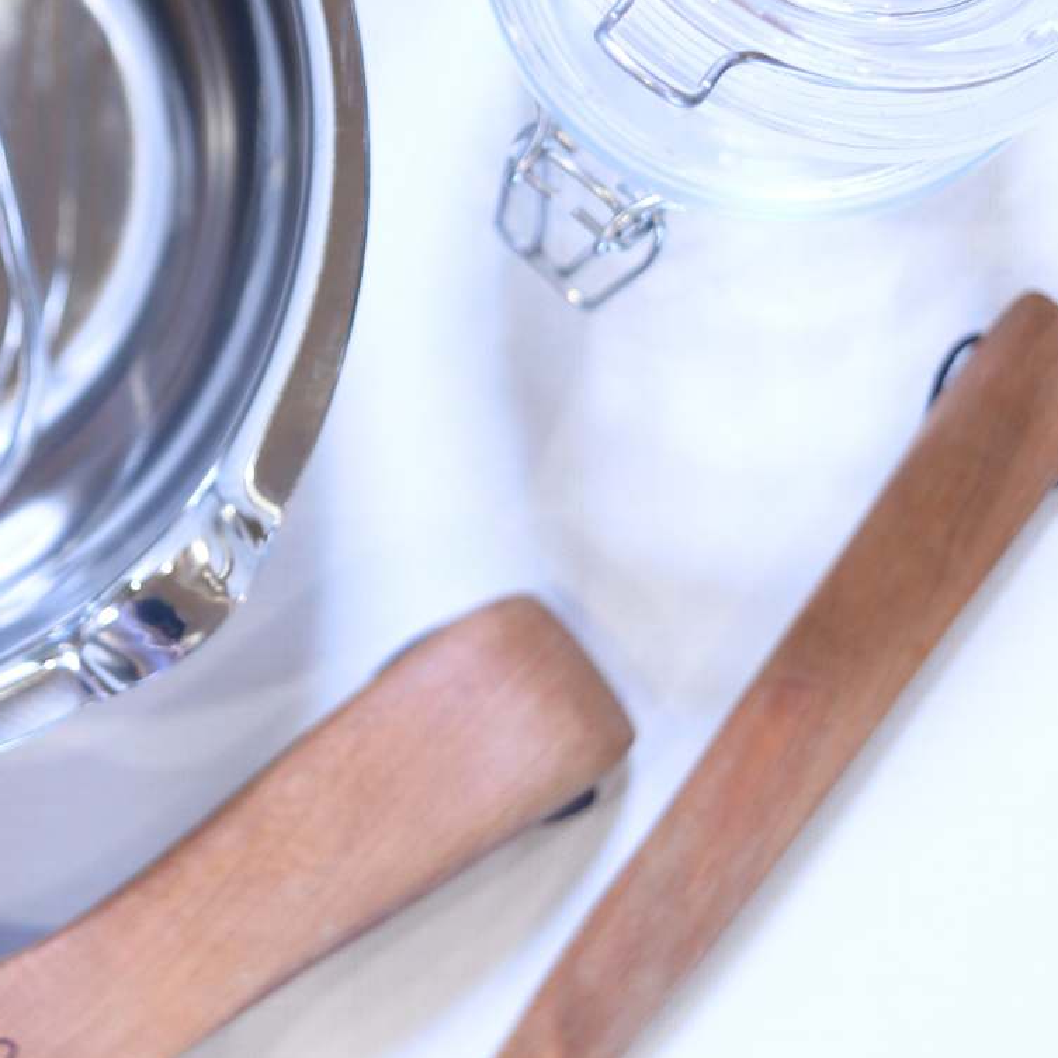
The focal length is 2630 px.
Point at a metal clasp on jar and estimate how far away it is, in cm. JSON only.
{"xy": [575, 214], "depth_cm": 39.9}
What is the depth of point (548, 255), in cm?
41.2
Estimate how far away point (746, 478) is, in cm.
41.4
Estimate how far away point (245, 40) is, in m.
0.394
